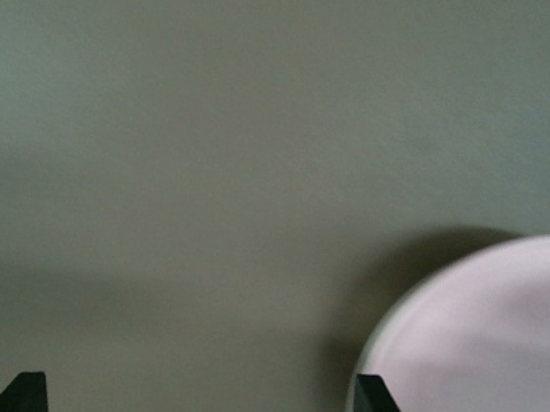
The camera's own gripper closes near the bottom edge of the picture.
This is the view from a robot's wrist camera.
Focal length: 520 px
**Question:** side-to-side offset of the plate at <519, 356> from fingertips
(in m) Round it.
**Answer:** right: 0.18

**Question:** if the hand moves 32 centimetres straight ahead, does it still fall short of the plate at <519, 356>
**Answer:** No.

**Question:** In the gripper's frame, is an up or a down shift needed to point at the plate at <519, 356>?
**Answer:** down

